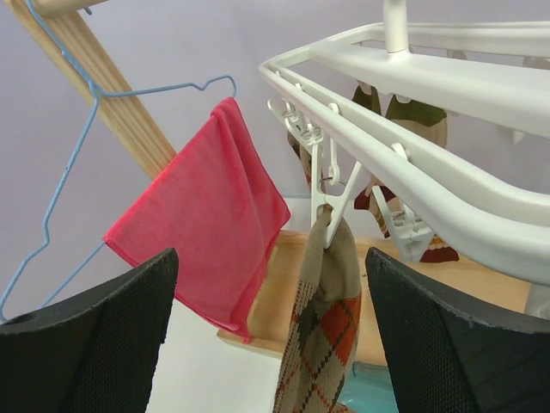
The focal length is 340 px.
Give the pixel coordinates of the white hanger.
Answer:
(447, 95)

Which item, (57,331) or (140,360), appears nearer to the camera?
(57,331)

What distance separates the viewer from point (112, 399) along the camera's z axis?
0.292ft

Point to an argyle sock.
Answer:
(326,330)

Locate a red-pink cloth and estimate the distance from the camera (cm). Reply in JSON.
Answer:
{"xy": [202, 227], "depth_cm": 47.6}

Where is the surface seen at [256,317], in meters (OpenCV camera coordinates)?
(-0.033, 0.212, 0.648)

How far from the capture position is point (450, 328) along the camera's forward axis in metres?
0.076

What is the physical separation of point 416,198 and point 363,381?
17.44 inches

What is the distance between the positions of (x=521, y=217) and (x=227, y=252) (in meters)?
0.466

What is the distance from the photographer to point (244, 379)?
1.923 ft

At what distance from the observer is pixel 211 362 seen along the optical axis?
0.624 meters

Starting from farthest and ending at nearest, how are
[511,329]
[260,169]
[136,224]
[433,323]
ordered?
[260,169] > [136,224] > [433,323] > [511,329]

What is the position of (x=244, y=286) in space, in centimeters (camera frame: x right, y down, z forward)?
(-5.1, 13.9, 59.3)

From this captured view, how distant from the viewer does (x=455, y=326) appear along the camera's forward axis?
0.074 m

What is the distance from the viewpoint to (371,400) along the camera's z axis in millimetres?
504

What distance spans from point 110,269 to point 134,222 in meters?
0.427

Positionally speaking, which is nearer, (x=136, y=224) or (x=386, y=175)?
(x=386, y=175)

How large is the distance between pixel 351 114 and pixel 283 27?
0.406 metres

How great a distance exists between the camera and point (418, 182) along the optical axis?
121mm

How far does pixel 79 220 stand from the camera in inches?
26.13
